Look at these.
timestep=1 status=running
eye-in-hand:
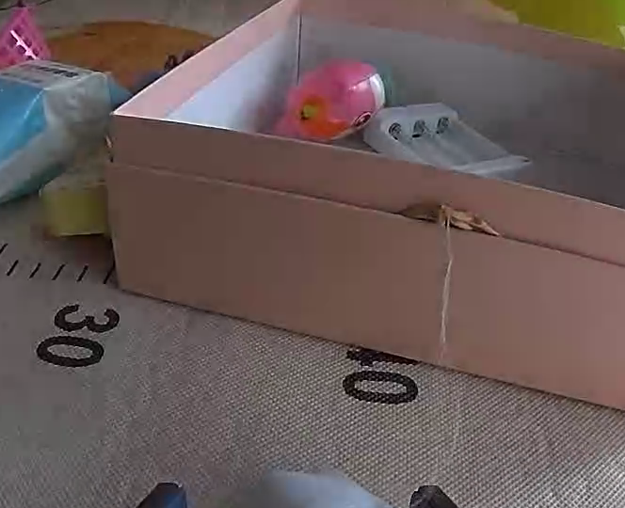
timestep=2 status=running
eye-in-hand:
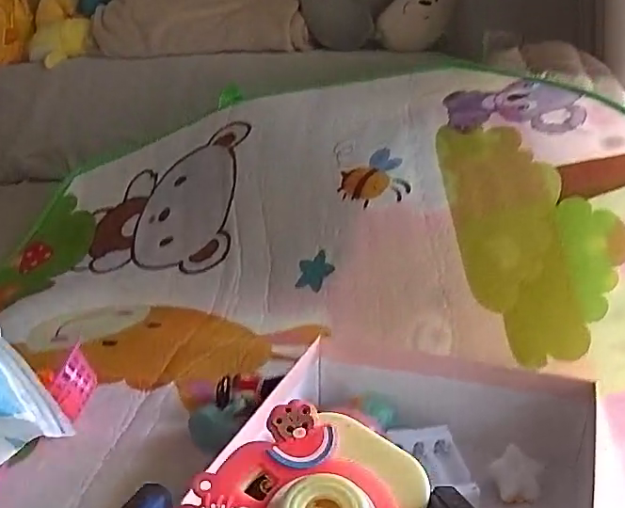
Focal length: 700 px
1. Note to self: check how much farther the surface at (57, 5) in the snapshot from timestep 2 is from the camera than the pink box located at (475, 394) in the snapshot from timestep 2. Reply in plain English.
The distance from the camera to the surface at (57, 5) in the snapshot from timestep 2 exceeds that to the pink box located at (475, 394) in the snapshot from timestep 2 by 110.7 centimeters.
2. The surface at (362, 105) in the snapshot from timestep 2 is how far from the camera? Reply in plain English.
The z-distance from the camera to the surface at (362, 105) in the snapshot from timestep 2 is 81.6 centimeters.
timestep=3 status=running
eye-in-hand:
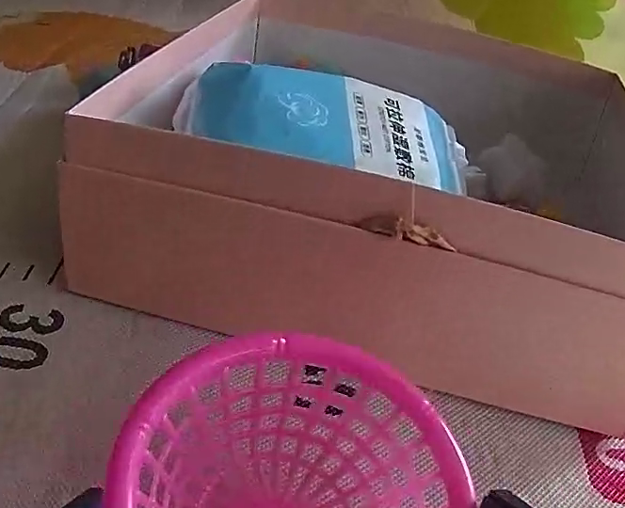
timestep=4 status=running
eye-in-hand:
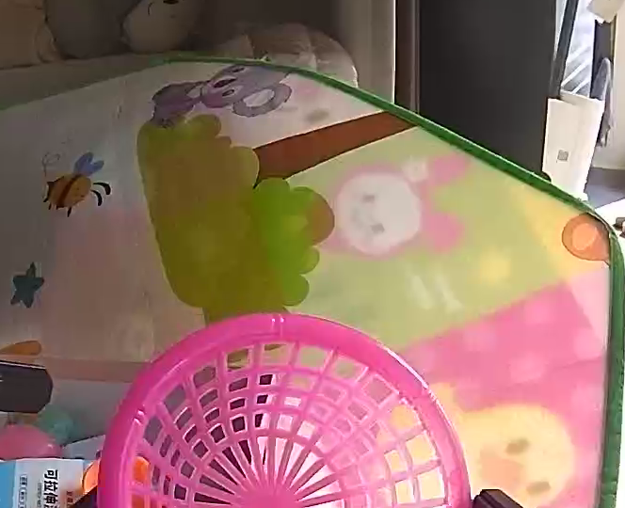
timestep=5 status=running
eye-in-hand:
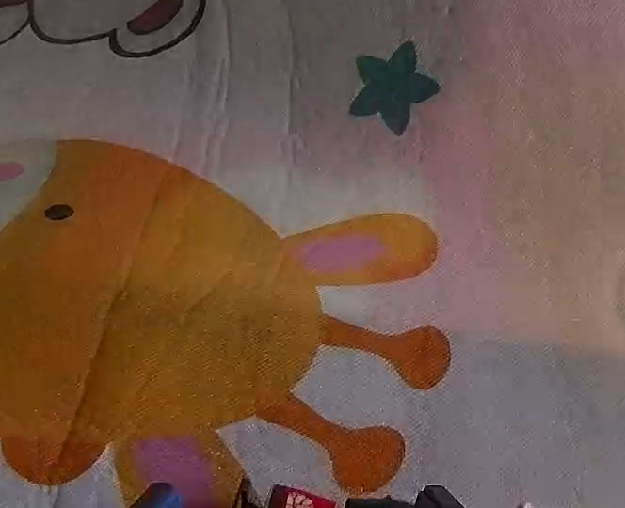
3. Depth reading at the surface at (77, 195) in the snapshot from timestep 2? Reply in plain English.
Relative to the camera, the surface at (77, 195) in the snapshot from timestep 2 sits at a depth of 100.0 centimeters.
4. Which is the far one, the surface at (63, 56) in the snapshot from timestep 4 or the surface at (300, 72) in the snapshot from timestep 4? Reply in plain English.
Seen from the camera, of the surface at (63, 56) in the snapshot from timestep 4 and the surface at (300, 72) in the snapshot from timestep 4 the further one is the surface at (63, 56) in the snapshot from timestep 4.
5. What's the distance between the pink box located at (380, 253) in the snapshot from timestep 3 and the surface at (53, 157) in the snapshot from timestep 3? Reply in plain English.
Between the pink box located at (380, 253) in the snapshot from timestep 3 and the surface at (53, 157) in the snapshot from timestep 3, the distance is 19.3 centimeters.
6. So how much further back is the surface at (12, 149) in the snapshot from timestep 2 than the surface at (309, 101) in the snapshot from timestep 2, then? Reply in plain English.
The depth of the surface at (12, 149) in the snapshot from timestep 2 exceeds that of the surface at (309, 101) in the snapshot from timestep 2 by 66.5 centimeters.
